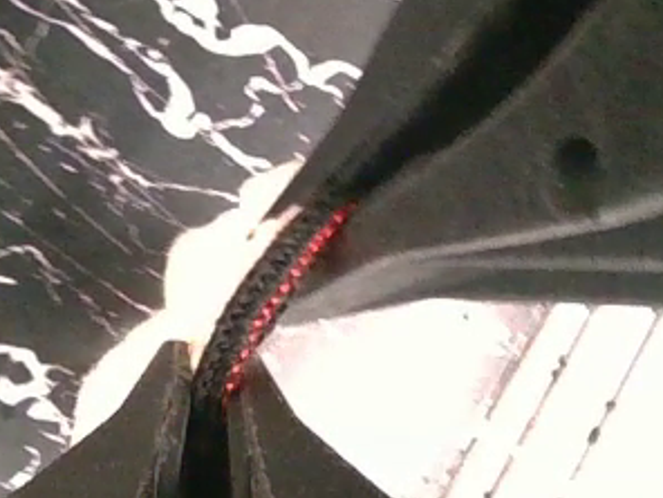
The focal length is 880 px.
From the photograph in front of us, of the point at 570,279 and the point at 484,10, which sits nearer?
the point at 484,10

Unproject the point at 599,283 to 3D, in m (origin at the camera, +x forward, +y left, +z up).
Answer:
(0.141, -0.040, -0.005)

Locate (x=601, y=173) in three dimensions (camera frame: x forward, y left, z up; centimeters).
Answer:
(8.7, -2.5, 0.7)

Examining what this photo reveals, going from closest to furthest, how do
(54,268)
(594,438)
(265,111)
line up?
(54,268)
(265,111)
(594,438)

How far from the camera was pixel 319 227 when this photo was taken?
131 mm

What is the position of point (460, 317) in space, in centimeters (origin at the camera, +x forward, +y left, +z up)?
(39.2, -5.5, -3.0)

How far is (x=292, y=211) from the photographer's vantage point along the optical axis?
0.450 ft

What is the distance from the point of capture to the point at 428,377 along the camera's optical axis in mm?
384

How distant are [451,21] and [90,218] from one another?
265 millimetres

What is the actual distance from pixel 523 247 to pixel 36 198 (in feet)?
0.834

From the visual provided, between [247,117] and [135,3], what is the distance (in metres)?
0.067

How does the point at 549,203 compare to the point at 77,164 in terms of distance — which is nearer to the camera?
the point at 549,203

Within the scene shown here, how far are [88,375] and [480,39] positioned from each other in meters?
0.268

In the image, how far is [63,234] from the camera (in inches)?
13.35

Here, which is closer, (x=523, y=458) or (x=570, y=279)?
(x=570, y=279)

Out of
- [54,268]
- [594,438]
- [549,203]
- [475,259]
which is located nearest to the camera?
[549,203]

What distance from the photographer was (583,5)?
9.9cm

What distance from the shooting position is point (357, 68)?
0.390 meters

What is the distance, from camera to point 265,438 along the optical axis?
9.9 cm

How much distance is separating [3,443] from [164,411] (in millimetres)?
244

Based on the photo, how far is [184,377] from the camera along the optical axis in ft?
0.405

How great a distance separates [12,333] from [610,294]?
25.0cm

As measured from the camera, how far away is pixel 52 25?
0.348 metres
